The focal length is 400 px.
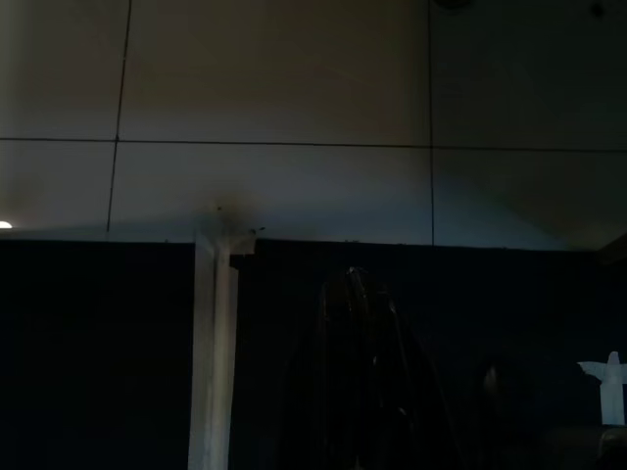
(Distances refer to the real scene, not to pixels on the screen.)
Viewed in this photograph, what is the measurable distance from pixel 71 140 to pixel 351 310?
721mm

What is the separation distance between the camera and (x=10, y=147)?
0.646 metres

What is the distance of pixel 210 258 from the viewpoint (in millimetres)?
607

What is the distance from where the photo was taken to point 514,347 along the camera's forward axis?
1.931 feet

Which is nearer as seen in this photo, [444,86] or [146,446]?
[146,446]

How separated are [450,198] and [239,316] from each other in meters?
0.379

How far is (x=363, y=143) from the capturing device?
0.649 m

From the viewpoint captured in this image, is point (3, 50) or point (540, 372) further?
point (3, 50)

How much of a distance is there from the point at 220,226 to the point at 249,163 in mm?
113

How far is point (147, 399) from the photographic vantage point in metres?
0.572

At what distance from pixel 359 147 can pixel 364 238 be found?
0.498 ft

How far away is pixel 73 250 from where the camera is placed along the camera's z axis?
61.1cm

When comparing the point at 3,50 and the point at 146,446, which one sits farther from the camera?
the point at 3,50

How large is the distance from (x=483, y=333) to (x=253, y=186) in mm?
420

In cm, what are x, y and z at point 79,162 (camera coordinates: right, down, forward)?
(-38.7, -11.9, 64.2)

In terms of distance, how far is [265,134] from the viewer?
2.135 feet

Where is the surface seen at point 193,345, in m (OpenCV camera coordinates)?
(-0.182, 0.164, 0.585)

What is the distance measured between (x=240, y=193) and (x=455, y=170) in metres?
0.349

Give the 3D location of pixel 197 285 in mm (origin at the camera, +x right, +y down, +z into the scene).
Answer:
(-180, 77, 599)

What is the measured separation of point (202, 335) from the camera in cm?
58.7

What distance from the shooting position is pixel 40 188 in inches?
24.90
